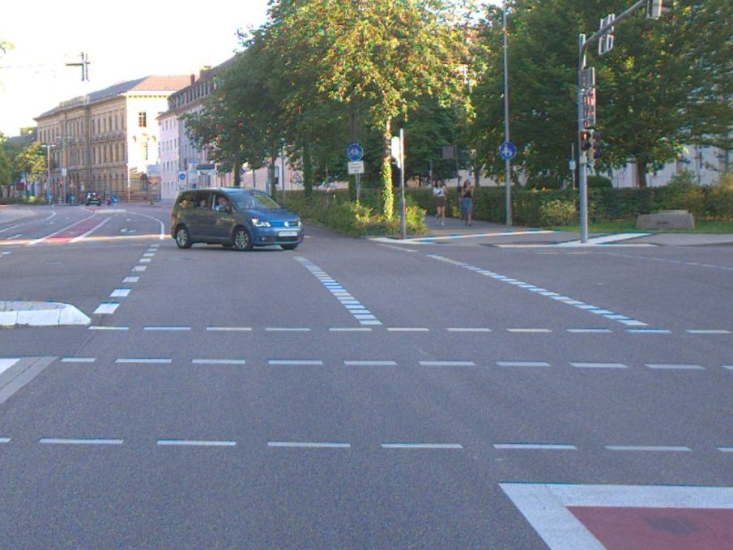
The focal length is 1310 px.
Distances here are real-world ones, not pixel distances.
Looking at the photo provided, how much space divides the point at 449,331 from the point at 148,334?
3.35m

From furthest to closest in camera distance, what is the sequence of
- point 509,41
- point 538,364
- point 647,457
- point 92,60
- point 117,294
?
point 509,41 → point 92,60 → point 117,294 → point 538,364 → point 647,457

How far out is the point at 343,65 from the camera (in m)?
41.5

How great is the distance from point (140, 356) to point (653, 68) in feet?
118

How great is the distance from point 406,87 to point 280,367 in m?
32.2

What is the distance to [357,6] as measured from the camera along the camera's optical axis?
4276cm

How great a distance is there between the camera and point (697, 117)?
147 ft

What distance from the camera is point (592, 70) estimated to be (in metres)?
45.1

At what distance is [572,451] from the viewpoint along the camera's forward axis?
8.01m

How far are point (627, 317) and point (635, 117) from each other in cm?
2949

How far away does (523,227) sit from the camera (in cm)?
4517

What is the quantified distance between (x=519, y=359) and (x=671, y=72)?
3414 centimetres

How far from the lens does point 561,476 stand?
24.2ft

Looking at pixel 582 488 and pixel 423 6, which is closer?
pixel 582 488

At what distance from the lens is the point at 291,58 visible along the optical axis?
141 feet

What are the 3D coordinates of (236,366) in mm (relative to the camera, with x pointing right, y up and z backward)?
(-1154, -776, -11644)

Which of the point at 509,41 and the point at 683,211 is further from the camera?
the point at 509,41

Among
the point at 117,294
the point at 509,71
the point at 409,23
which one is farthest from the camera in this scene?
the point at 509,71

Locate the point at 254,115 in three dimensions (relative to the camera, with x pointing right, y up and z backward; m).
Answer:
(-6.10, 8.28, -70.90)

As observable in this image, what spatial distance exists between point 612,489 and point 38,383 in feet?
16.9

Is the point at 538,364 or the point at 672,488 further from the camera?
the point at 538,364

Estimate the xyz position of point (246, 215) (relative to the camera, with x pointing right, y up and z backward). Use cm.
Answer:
(-311, 148, -3385)

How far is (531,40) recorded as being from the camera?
4734 centimetres
